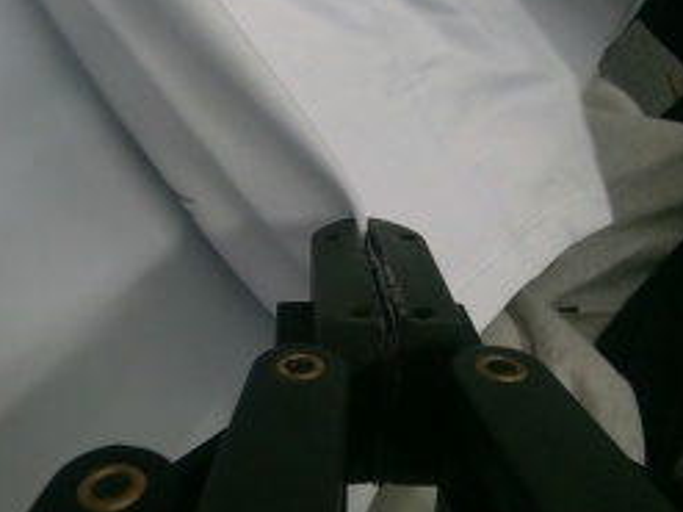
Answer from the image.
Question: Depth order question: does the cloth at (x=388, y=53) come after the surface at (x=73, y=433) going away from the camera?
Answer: yes

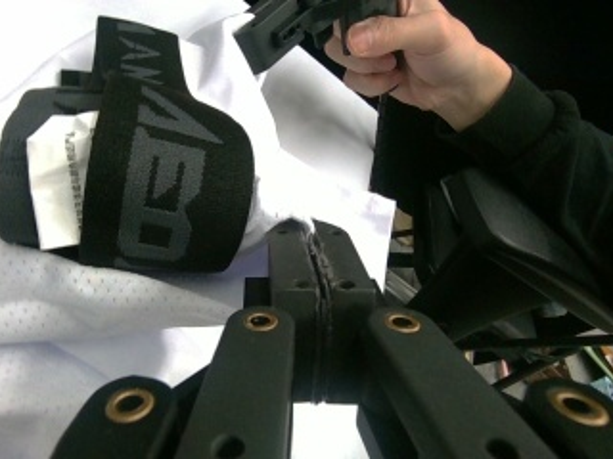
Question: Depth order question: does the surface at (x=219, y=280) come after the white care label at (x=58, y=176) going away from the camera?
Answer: yes

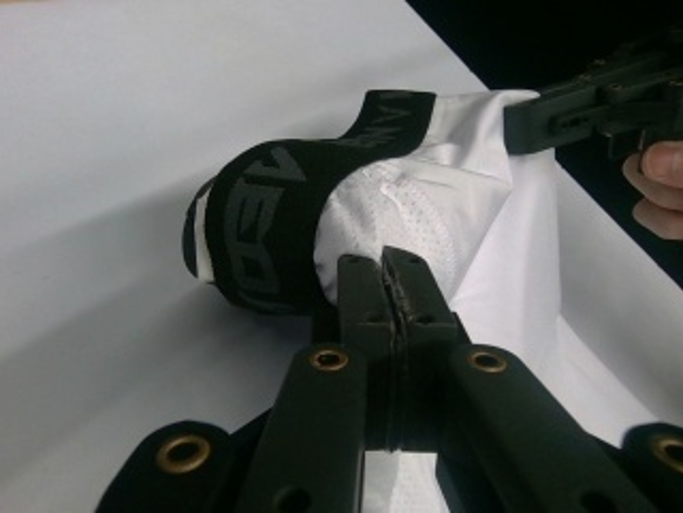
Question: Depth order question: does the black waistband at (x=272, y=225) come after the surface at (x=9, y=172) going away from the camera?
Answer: no

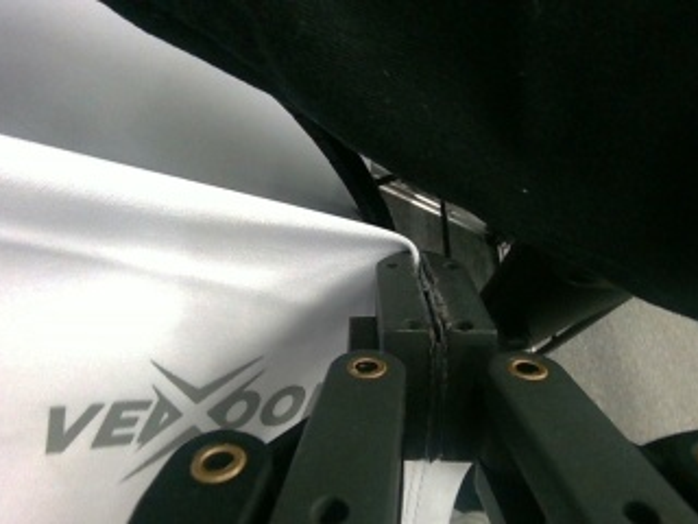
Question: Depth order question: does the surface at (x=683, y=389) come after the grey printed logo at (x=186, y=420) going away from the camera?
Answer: yes

